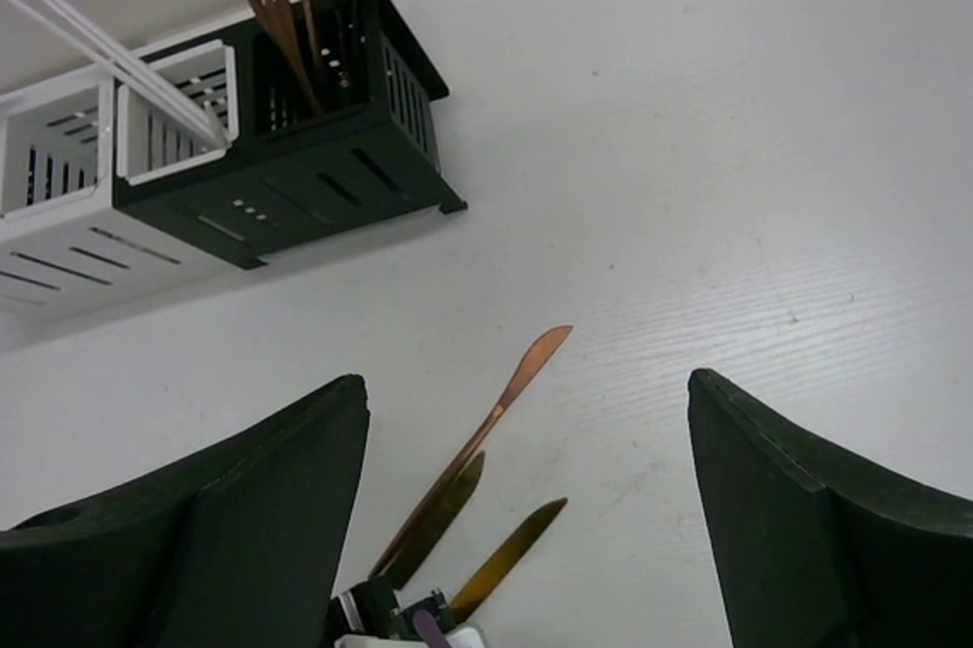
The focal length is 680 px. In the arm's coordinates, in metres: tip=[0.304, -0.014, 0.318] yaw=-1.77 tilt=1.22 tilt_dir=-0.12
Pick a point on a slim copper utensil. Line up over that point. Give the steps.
Slim copper utensil: pixel (544, 346)
Going straight down, the gripper lands at: (652, 479)
Offset right in the picture ≈ -0.067 m
Offset up in the picture ≈ 0.090 m
Picture right, in the arm's axes = (cos(yaw), sin(yaw)) = (cos(-1.77), sin(-1.77)) = (-0.198, -0.980)
Picture up, in the arm's axes = (-sin(yaw), cos(yaw)) = (0.980, -0.198)
Move = offset right × picture right + offset up × picture up = -0.067 × (-0.198, -0.980) + 0.090 × (0.980, -0.198) = (0.101, 0.048) m
Goal = tip + move = (0.304, -0.014) + (0.101, 0.048) = (0.405, 0.034) m
Length of the move = √(0.101² + 0.048²) = 0.112 m
Lined up before moving (within 0.02 m)? 0.112 ≥ 0.02, so no
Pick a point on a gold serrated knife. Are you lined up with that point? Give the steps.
Gold serrated knife: pixel (491, 575)
Going straight down, the gripper lands at: (652, 479)
Offset right in the picture ≈ -0.104 m
Offset up in the picture ≈ -0.056 m
Picture right, in the arm's axes = (cos(yaw), sin(yaw)) = (cos(-1.77), sin(-1.77)) = (-0.198, -0.980)
Picture up, in the arm's axes = (-sin(yaw), cos(yaw)) = (0.980, -0.198)
Move = offset right × picture right + offset up × picture up = -0.104 × (-0.198, -0.980) + (-0.056) × (0.980, -0.198) = (-0.034, 0.113) m
Goal = tip + move = (0.304, -0.014) + (-0.034, 0.113) = (0.270, 0.099) m
Length of the move = √((-0.034)² + 0.113²) = 0.118 m
Lined up (within 0.02 m)? 0.118 ≥ 0.02, so no
